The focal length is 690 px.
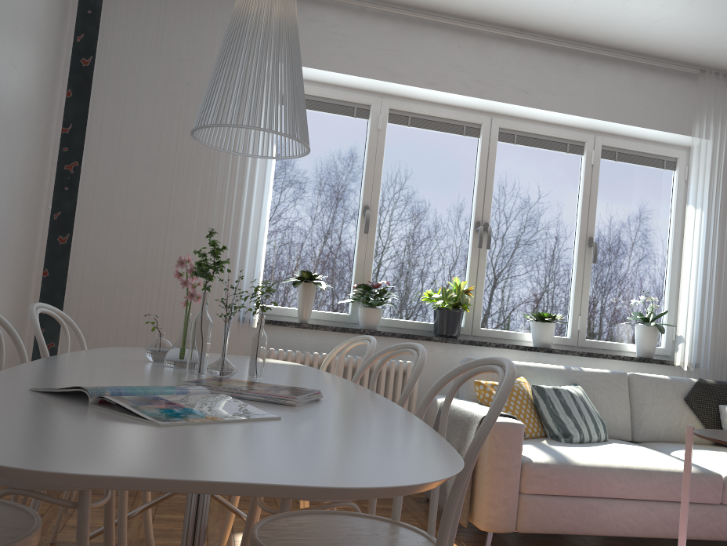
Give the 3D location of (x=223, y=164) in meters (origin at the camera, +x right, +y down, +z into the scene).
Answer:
(-0.79, -0.61, 3.93)

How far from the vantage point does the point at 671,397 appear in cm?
414

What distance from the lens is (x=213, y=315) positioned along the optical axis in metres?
3.88

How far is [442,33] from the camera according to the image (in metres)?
4.35

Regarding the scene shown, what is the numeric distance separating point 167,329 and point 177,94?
1.31m

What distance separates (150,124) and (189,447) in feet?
10.8

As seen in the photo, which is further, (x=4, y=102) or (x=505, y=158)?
(x=505, y=158)

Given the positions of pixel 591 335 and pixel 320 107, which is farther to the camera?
pixel 591 335

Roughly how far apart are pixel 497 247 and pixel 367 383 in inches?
54.2

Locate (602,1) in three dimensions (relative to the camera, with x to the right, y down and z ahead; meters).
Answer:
(1.35, -1.53, 3.94)

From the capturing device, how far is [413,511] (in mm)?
3702

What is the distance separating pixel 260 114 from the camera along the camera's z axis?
62.2 inches

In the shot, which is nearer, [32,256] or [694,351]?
[32,256]

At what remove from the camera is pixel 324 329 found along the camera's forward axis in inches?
160

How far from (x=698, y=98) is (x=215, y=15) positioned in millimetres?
3156

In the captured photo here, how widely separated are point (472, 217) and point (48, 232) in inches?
101

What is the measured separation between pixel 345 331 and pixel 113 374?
2.42 m

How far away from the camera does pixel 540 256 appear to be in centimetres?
470

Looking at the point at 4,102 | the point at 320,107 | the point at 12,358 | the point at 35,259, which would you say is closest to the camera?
the point at 4,102

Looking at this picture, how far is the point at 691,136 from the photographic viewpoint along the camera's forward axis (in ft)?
15.4

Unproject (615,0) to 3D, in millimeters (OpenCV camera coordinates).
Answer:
(1410, -1524, 3918)

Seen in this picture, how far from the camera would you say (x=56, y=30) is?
3.61 metres

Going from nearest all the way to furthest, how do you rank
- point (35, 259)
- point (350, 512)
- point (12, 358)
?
point (350, 512), point (12, 358), point (35, 259)
